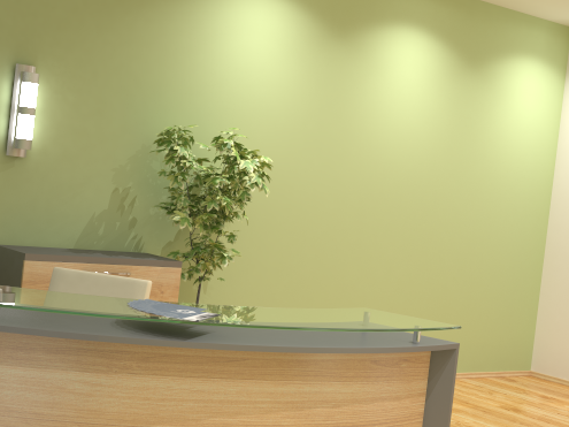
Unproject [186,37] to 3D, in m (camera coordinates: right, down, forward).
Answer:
(-0.69, -1.24, 7.14)

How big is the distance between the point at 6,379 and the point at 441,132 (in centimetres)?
641

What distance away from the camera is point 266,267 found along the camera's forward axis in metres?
7.77

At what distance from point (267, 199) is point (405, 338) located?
168 inches

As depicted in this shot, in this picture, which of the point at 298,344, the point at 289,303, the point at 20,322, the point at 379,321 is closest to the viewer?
the point at 20,322

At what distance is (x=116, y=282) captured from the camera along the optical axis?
4672 mm

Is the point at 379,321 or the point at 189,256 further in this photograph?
the point at 189,256

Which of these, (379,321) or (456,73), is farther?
(456,73)

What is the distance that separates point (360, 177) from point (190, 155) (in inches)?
77.2

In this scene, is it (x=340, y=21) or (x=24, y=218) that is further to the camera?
(x=340, y=21)

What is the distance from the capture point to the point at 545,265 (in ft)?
32.3

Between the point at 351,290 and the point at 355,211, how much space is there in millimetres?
649

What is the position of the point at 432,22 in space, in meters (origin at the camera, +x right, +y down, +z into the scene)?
(1.25, -1.61, 8.63)

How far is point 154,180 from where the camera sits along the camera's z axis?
7.08 m

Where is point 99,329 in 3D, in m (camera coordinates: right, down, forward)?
(-0.54, 0.34, 2.94)

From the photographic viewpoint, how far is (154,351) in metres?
2.96

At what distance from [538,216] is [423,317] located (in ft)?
5.59

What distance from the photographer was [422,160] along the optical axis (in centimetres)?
871

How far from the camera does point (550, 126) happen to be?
9725 mm

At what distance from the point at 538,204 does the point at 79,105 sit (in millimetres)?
4873

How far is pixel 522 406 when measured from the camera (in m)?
8.26

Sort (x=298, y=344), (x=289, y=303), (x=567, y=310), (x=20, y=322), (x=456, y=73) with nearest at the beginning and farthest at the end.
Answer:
1. (x=20, y=322)
2. (x=298, y=344)
3. (x=289, y=303)
4. (x=456, y=73)
5. (x=567, y=310)

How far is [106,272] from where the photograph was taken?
20.9 feet
